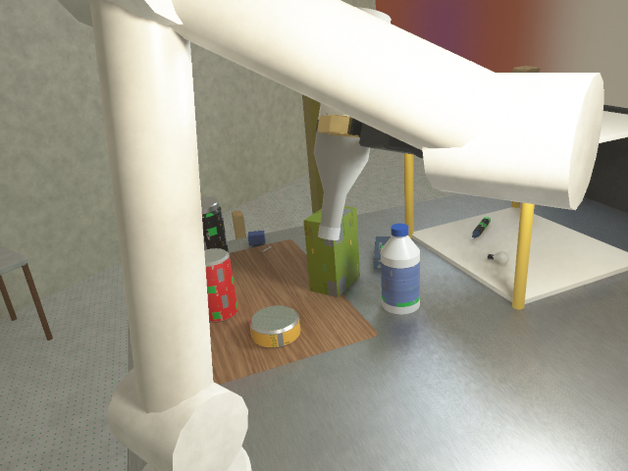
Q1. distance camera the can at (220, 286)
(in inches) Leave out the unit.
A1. 35

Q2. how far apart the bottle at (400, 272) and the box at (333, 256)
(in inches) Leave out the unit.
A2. 5

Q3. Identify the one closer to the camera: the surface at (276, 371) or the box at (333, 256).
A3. surface at (276, 371)

